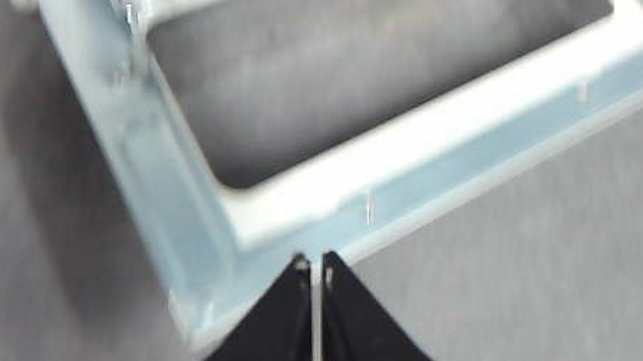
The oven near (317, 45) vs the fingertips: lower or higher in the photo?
Higher
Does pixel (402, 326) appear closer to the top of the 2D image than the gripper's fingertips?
No
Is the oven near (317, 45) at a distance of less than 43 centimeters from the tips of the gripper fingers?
Yes
